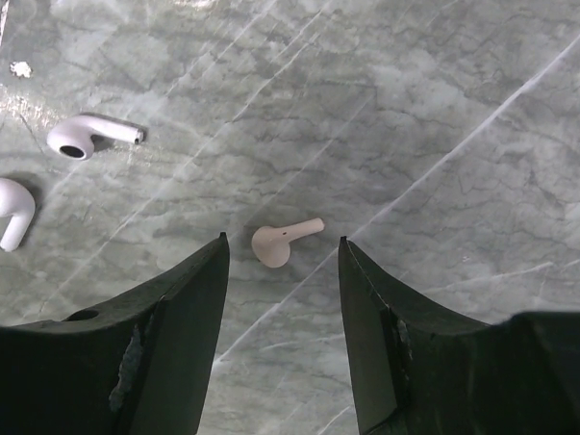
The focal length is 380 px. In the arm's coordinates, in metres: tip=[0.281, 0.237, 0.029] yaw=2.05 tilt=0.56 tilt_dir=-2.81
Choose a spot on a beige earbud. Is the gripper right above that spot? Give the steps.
Beige earbud: at (270, 242)
Going straight down, the gripper lands at: (281, 241)
Offset right in the picture ≈ -0.004 m
Offset up in the picture ≈ 0.000 m
Picture right, in the arm's axes = (cos(yaw), sin(yaw)) = (cos(2.05), sin(2.05)) = (-0.461, 0.887)
Picture up, in the arm's axes = (-sin(yaw), cos(yaw)) = (-0.887, -0.461)
Move = offset right * picture right + offset up * picture up = -0.004 * (-0.461, 0.887) + 0.000 * (-0.887, -0.461) = (0.002, -0.004) m
Goal = tip + move = (0.281, 0.237) + (0.002, -0.004) = (0.283, 0.233) m
Length of the move = sqrt(0.002^2 + (-0.004)^2) = 0.004 m
Lined up (within 0.02 m)? 0.004 < 0.02, so yes
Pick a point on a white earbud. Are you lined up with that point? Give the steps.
White earbud: at (69, 139)
Going straight down, the gripper lands at: (281, 241)
Offset right in the picture ≈ -0.073 m
Offset up in the picture ≈ 0.045 m
Picture right, in the arm's axes = (cos(yaw), sin(yaw)) = (cos(2.05), sin(2.05)) = (-0.461, 0.887)
Picture up, in the arm's axes = (-sin(yaw), cos(yaw)) = (-0.887, -0.461)
Move = offset right * picture right + offset up * picture up = -0.073 * (-0.461, 0.887) + 0.045 * (-0.887, -0.461) = (-0.006, -0.085) m
Goal = tip + move = (0.281, 0.237) + (-0.006, -0.085) = (0.275, 0.152) m
Length of the move = sqrt((-0.006)^2 + (-0.085)^2) = 0.085 m
Lined up (within 0.02 m)? 0.085 >= 0.02, so no
